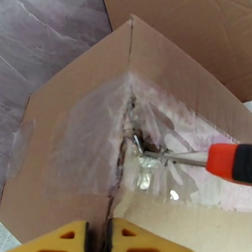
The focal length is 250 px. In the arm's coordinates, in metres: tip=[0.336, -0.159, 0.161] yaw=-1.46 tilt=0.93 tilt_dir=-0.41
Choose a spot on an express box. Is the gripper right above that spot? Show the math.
Express box: pixel (64, 111)
Going straight down, the gripper lands at: (10, 196)
Offset right in the picture ≈ 0.004 m
Offset up in the picture ≈ 0.060 m
Picture right, in the arm's axes = (cos(yaw), sin(yaw)) = (cos(-1.46), sin(-1.46)) = (0.111, -0.994)
Picture up, in the arm's axes = (-sin(yaw), cos(yaw)) = (0.994, 0.111)
Move = offset right * picture right + offset up * picture up = 0.004 * (0.111, -0.994) + 0.060 * (0.994, 0.111) = (0.060, 0.003) m
Goal = tip + move = (0.336, -0.159) + (0.060, 0.003) = (0.396, -0.156) m
Length of the move = sqrt(0.060^2 + 0.003^2) = 0.060 m
Lined up (within 0.02 m)? 0.060 >= 0.02, so no
